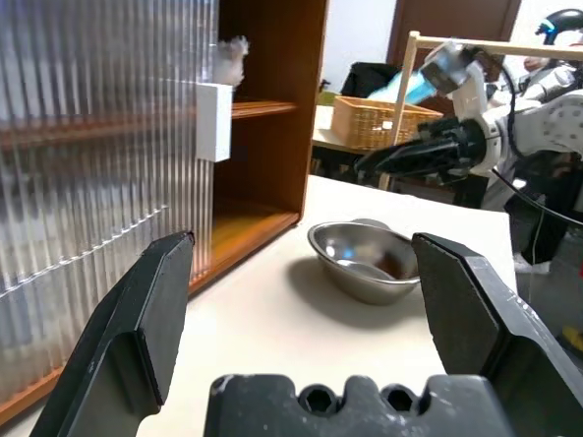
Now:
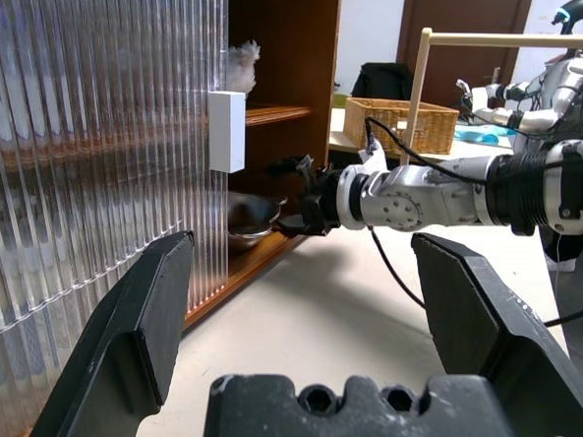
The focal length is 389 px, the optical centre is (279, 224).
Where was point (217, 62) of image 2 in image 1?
[206, 55]
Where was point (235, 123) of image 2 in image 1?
[221, 114]
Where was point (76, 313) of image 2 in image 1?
[63, 288]
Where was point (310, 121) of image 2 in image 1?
[295, 117]
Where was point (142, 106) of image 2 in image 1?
[132, 94]
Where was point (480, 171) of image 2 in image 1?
moved
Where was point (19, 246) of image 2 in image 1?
[11, 221]
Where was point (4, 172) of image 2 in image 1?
[0, 150]
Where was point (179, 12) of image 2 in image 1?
[171, 5]
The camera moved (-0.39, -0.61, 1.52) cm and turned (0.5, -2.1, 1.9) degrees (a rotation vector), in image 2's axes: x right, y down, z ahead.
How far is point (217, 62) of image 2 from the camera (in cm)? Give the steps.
In image 1: (206, 55)
Lens distortion: small
Without the rotation = (206, 55) rotated by (-0.5, 2.1, -1.9) degrees = (215, 62)
Disparity in x = 215 − 217 = -2 px, too small to triangulate
Depth ≈ 28.1 cm
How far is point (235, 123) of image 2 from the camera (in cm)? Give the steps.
In image 1: (221, 114)
Lens distortion: small
Without the rotation = (221, 114) rotated by (-0.5, 2.1, -1.9) degrees = (232, 120)
Disparity in x = 232 − 235 = -3 px, too small to triangulate
Depth ≈ 28.6 cm
